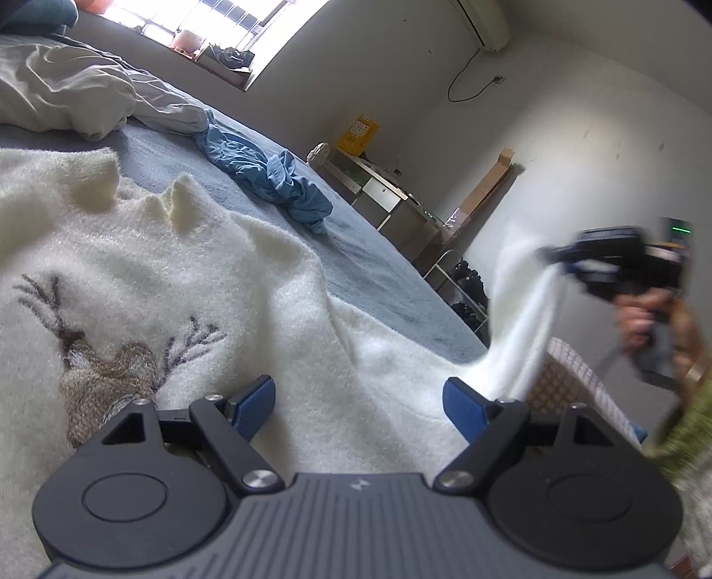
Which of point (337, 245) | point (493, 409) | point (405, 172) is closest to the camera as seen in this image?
point (493, 409)

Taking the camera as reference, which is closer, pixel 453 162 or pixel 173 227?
pixel 173 227

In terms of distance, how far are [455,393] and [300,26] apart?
2115 mm

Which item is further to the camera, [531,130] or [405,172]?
[405,172]

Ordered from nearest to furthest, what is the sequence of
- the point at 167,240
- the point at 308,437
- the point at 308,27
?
the point at 308,437 → the point at 167,240 → the point at 308,27

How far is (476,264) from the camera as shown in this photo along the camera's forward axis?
184.0 centimetres

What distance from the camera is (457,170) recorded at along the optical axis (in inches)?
77.96

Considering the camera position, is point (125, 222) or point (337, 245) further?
point (337, 245)

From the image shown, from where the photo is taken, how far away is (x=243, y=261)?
0.20 metres

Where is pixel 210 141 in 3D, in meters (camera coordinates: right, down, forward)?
(-0.246, -0.272, 0.463)

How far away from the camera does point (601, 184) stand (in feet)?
4.73

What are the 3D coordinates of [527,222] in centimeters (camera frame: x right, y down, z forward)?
(97.1, -48.1, 169.4)

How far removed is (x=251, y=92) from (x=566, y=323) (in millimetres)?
2144

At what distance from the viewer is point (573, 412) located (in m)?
0.08

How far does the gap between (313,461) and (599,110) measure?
2.44 metres

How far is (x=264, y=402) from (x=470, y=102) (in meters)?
2.56

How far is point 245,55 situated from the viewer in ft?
5.33

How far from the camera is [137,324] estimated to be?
0.12 m

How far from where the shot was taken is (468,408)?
0.395 ft

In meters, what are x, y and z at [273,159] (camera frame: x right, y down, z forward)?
(-0.138, -0.237, 0.490)

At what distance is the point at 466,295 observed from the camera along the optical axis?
63.55 inches

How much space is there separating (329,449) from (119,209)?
0.639 ft

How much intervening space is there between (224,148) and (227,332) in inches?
17.78
